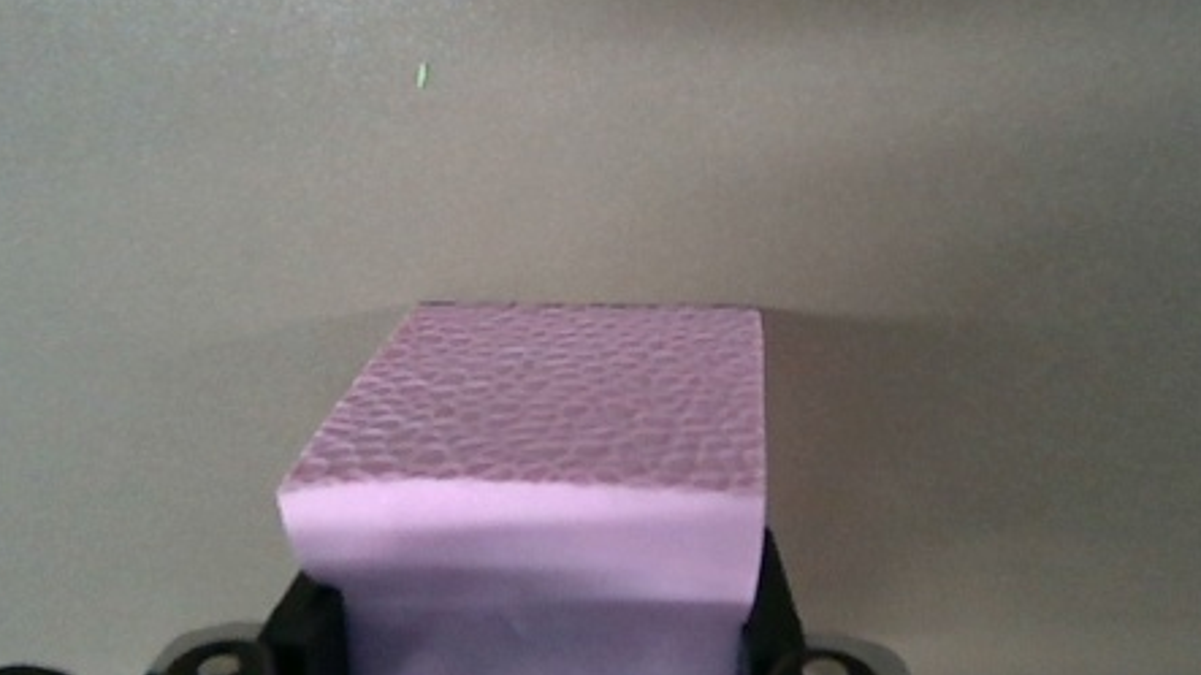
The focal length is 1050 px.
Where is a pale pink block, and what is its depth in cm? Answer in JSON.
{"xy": [527, 497], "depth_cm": 12.8}
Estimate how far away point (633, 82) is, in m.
0.170
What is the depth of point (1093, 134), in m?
0.164
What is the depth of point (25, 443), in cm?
20.3
